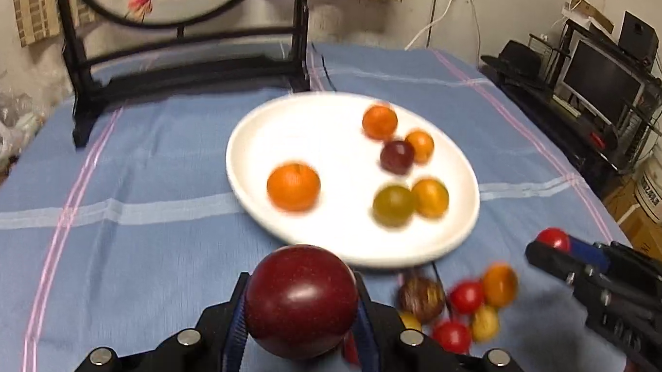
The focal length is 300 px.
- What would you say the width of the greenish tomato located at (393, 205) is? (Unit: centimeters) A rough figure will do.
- 4 centimeters
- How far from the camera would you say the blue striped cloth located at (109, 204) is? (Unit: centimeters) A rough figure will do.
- 26 centimeters
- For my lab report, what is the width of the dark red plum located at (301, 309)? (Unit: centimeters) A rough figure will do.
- 4 centimeters
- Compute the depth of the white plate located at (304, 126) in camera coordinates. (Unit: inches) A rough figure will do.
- 14 inches
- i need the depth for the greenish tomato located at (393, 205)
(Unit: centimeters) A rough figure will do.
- 24 centimeters
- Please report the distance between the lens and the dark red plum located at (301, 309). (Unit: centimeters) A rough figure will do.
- 9 centimeters
